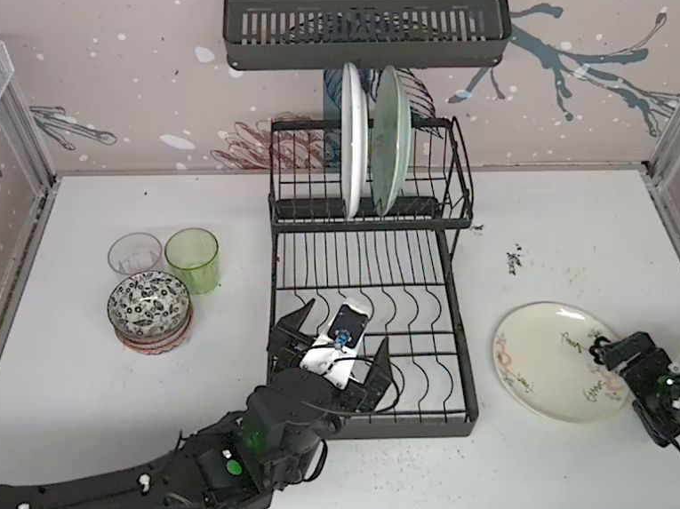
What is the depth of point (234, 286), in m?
1.075
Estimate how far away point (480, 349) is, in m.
0.993
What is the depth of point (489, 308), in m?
1.049
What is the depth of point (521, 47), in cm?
108.7
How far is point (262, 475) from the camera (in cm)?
59.0
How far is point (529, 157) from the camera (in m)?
1.268
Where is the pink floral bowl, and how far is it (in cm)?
(141, 304), 98.7 cm
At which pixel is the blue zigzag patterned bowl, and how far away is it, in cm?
(171, 348), 94.5 cm
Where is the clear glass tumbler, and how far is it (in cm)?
(135, 252), 106.6 cm
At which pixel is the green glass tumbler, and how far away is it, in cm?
(192, 251), 101.9 cm
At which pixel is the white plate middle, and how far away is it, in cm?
(354, 110), 75.7 cm
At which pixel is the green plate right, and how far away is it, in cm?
(391, 139), 77.4 cm
